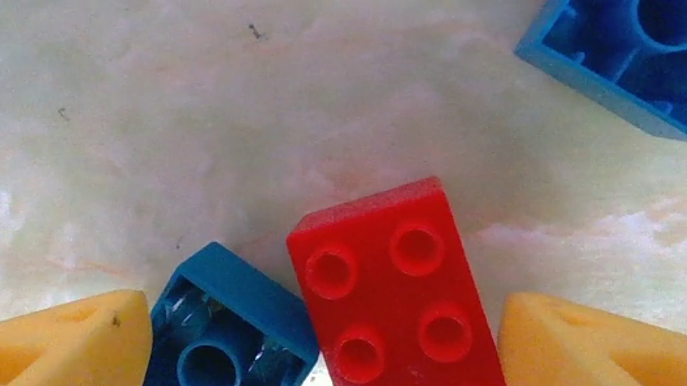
Which of the small blue square lego at (234, 347) or the blue brick at (636, 28) survives longer if the picture is cropped downward from its top?

the small blue square lego

If the arm on the image's left takes whichever of the two is further left, which does it take, the long red lego at (386, 281) or the blue brick at (636, 28)?

the long red lego

Someone faces the lens and wants the long red lego at (386, 281). Starting from the small blue square lego at (234, 347), which way should they reach, their left or right?

left

To set a cup at the far right of the pair in the image, next to which object should it go, the blue brick at (636, 28) or the small blue square lego at (234, 347)?

the blue brick

In image coordinates where y increases downward, which object has the bigger y value: the small blue square lego at (234, 347) or the blue brick at (636, 28)?

the small blue square lego

